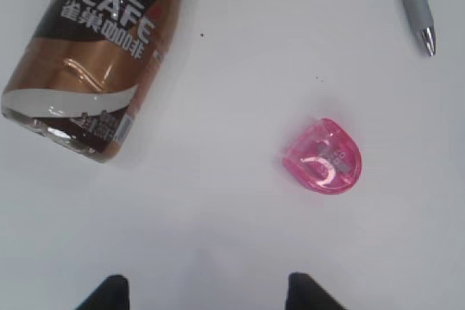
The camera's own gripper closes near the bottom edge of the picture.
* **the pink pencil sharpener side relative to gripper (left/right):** right
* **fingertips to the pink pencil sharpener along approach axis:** 13.2 centimetres
